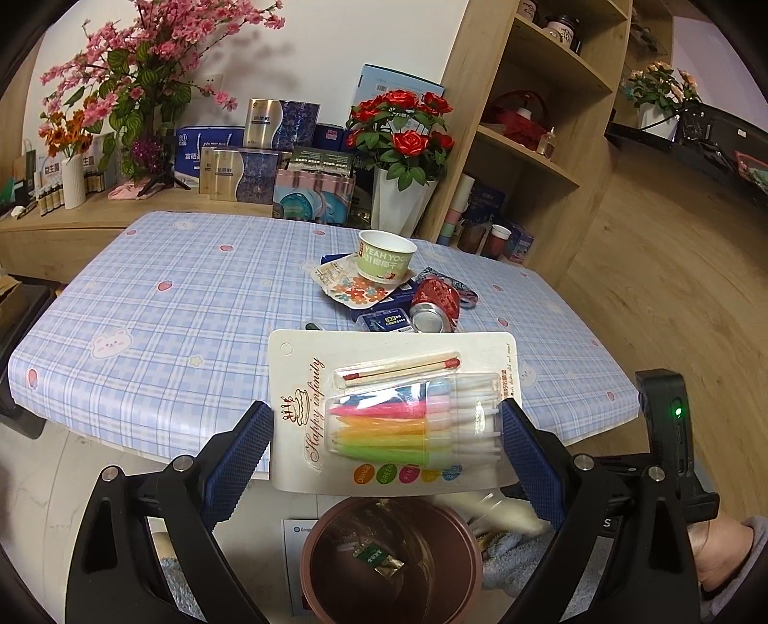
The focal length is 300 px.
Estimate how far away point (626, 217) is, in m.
0.650
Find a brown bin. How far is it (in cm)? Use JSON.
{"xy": [391, 559], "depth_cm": 47.6}
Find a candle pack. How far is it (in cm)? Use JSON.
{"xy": [391, 413], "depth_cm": 11.4}
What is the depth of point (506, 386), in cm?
12.0
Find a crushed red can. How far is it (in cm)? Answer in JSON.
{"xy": [435, 305], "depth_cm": 41.3}
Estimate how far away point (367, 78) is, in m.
0.701
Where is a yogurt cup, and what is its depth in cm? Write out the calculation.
Location: (387, 254)
Edge pixels: (358, 249), (408, 266)
Size in pixels = sqrt((408 - 358)**2 + (266 - 249)**2) = 53 px
Actual size ~ 7.5 cm
Depth = focal length * actual size / size in pixels = 300 * 7.5 / 53 = 42.5 cm
